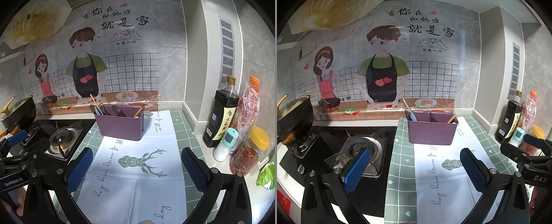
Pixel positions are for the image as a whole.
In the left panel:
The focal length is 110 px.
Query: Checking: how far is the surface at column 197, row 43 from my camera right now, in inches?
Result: 11.3
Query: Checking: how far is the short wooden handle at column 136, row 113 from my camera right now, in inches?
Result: 15.1
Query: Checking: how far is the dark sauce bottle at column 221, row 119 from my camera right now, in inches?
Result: 10.2
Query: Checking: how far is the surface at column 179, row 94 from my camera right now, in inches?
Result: 20.9
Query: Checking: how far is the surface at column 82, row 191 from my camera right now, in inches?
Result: 8.9
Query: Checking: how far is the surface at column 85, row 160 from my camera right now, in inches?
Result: 3.4
